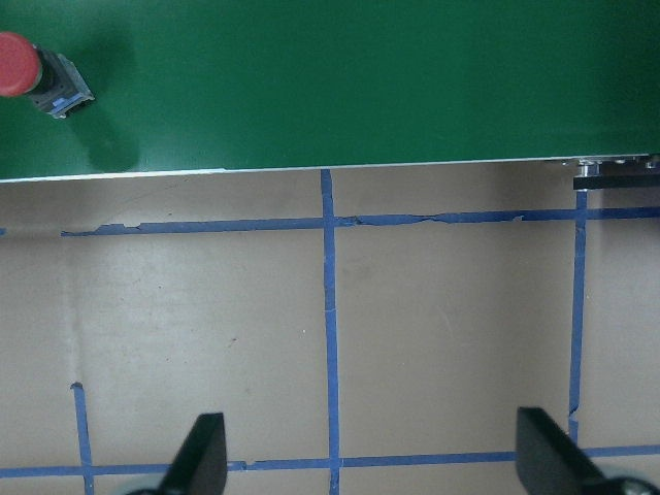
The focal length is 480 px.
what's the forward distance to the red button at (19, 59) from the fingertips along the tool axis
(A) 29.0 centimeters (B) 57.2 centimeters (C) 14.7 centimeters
(C)
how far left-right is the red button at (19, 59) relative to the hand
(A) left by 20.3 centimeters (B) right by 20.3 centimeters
(A)
